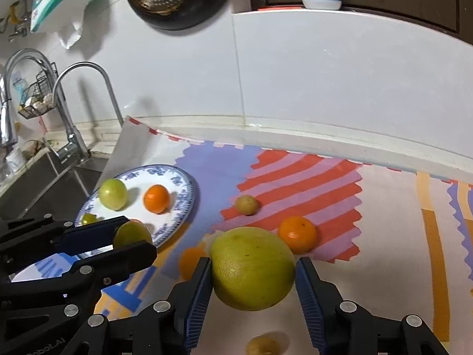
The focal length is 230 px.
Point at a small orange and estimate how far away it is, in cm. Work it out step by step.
Location: (298, 232)
Endpoints: (286, 218), (311, 248)
Size in the image = √((311 − 286)² + (248 − 218)²) = 39 px
Physical size ≈ 4.3 cm
Depth = focal length × physical size / size in the image = 230 × 4.3 / 39 = 25.4 cm
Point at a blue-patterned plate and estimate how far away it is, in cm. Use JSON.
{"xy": [172, 177], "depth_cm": 36.9}
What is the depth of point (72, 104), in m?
0.549
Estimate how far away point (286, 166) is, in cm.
37.7
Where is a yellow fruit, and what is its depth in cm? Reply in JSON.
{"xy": [254, 264], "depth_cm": 10.9}
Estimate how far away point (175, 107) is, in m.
0.436
